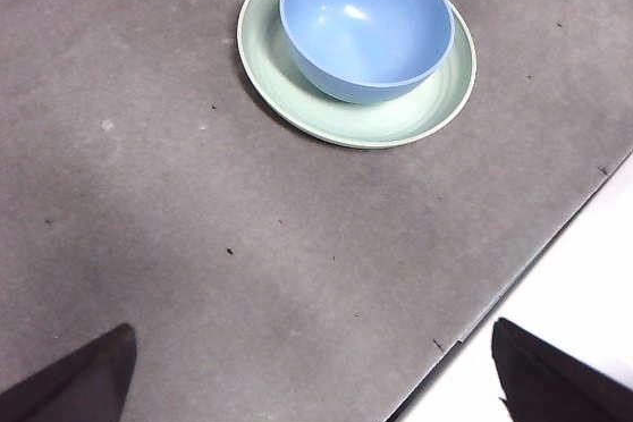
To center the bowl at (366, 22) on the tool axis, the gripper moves 43 millimetres right and 68 millimetres up.
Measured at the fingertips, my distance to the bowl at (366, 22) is 385 millimetres.
